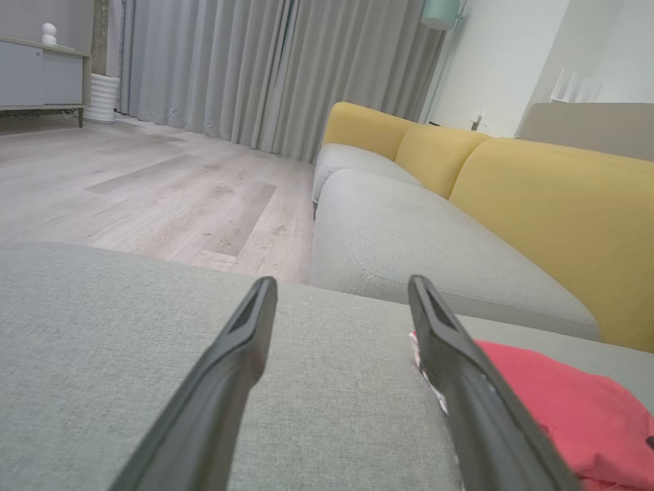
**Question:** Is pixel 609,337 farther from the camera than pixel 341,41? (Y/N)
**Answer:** N

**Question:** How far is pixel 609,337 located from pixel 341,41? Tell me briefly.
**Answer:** About 3.39 meters, straight-line.

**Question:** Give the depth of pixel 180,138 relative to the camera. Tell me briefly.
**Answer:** Approximately 3.00 meters.

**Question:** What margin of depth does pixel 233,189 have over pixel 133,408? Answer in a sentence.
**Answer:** The gap is 1.79 meters.

